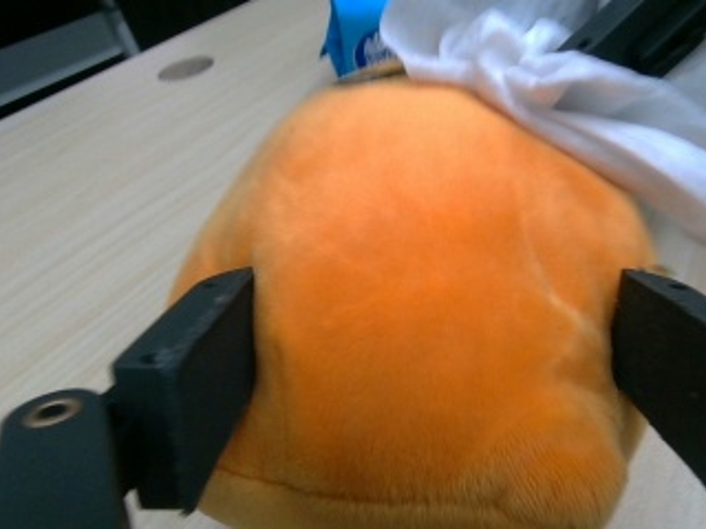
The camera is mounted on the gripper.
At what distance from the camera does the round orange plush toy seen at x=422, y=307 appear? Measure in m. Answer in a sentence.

The camera is separated from the round orange plush toy seen at x=422, y=307 by 0.080 m.

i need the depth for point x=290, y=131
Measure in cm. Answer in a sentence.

The camera is separated from point x=290, y=131 by 9.9 cm.

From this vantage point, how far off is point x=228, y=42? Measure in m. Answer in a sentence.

From the viewpoint of this photo, point x=228, y=42 is 0.461 m away.

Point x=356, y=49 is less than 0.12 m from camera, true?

nope

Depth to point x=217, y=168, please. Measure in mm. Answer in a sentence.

The camera sees point x=217, y=168 at a depth of 298 mm.

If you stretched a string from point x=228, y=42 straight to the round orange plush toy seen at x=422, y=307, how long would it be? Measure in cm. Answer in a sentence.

A string stretched from point x=228, y=42 to the round orange plush toy seen at x=422, y=307 would measure 45.7 cm.

